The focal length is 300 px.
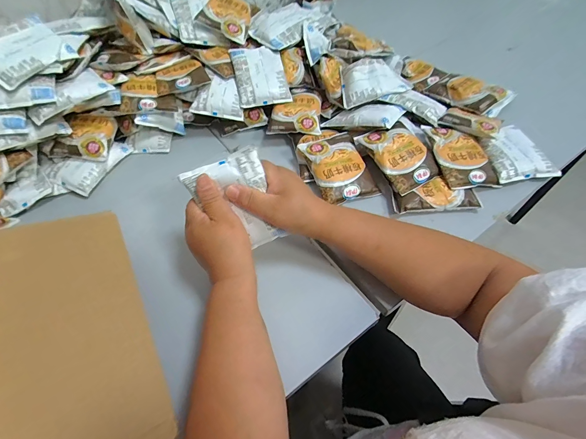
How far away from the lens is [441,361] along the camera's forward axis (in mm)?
1011

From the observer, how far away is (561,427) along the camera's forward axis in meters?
0.208

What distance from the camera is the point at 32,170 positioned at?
52.3cm

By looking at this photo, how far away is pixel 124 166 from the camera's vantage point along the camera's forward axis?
1.862 feet

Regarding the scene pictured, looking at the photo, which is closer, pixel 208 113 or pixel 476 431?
pixel 476 431

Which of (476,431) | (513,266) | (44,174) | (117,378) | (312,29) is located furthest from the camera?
(312,29)

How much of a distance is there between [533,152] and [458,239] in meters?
0.247

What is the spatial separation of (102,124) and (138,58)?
141 millimetres

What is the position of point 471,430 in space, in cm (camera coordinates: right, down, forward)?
(14.5, 17.1, 24.4)

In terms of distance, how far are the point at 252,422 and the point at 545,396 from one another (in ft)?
0.752

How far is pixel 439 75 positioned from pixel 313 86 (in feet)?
0.853

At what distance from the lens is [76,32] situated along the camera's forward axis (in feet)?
1.708

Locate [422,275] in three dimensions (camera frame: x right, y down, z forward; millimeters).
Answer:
(145, 62, 336)

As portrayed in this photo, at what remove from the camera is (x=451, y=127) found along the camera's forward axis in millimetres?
505

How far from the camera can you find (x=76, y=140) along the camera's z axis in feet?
1.730

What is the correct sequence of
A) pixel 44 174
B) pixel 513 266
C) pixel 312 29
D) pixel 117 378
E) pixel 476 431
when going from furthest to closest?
1. pixel 312 29
2. pixel 44 174
3. pixel 513 266
4. pixel 117 378
5. pixel 476 431

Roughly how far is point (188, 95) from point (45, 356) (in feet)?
1.584

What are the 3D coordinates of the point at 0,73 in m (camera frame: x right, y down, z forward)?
(-0.418, -0.209, 0.431)

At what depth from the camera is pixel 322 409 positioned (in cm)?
97.3

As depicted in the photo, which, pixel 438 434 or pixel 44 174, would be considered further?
pixel 44 174

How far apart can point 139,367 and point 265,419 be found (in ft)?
0.437

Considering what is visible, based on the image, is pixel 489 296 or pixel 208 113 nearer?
pixel 489 296

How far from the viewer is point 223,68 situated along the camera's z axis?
56.9 cm
